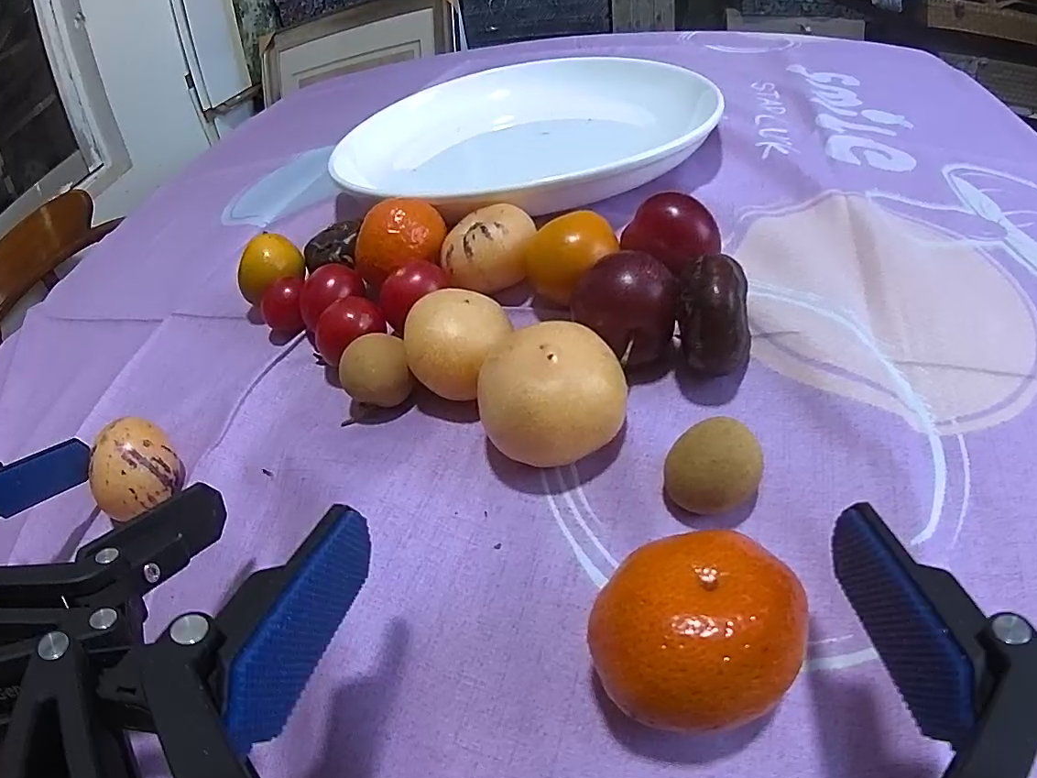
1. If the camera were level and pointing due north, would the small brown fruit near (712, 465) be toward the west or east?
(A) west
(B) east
(B) east
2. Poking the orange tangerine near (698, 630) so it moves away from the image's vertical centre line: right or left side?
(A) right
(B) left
(B) left
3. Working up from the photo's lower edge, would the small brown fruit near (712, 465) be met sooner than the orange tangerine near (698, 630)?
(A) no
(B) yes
(A) no
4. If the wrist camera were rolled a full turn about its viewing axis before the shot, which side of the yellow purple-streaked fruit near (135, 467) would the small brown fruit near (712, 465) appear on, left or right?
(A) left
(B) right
(B) right
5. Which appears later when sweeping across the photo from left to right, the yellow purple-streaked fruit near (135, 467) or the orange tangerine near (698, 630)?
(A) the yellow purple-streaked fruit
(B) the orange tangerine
(B) the orange tangerine
